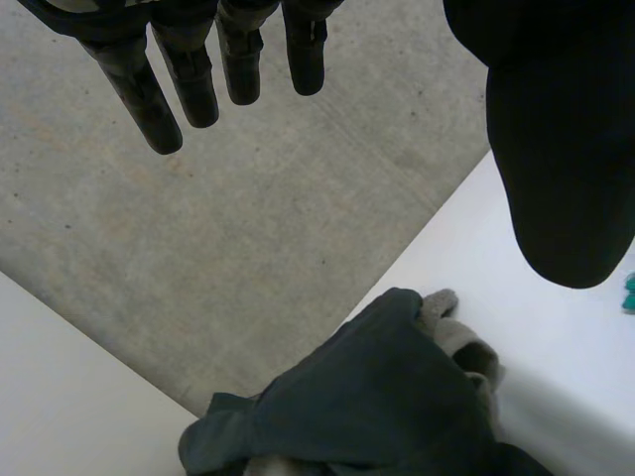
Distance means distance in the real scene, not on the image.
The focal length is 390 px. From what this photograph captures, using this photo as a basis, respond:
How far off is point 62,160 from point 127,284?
22.9 cm

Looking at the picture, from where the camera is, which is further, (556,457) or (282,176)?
(282,176)

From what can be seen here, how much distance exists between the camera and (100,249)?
65.5cm

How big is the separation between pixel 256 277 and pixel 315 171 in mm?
214

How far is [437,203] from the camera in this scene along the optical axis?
0.720 m

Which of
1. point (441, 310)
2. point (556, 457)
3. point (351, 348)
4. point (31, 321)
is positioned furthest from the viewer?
point (31, 321)

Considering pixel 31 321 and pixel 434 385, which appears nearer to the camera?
pixel 434 385

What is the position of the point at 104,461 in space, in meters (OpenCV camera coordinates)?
(-0.267, 0.276, 0.483)

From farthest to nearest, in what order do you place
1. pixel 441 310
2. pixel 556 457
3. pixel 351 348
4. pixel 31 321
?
pixel 31 321 → pixel 441 310 → pixel 351 348 → pixel 556 457

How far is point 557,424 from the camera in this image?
0.248 meters

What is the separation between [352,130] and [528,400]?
0.524 meters

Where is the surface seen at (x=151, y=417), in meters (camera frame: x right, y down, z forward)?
(-0.261, 0.276, 0.604)

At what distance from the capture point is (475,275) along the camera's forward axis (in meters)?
0.451

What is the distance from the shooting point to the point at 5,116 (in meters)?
0.618

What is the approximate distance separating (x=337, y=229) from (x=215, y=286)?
23.8 centimetres

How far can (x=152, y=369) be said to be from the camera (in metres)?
0.684

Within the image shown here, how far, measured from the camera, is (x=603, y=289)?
29.3 centimetres

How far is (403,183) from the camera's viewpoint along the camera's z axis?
0.709 metres

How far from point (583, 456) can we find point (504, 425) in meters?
0.059

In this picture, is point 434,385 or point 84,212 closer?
point 434,385

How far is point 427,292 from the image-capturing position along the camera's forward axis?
521 mm

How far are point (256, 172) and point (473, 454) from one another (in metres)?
0.549

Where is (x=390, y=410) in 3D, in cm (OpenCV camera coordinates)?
(4.8, 11.2, 25.7)
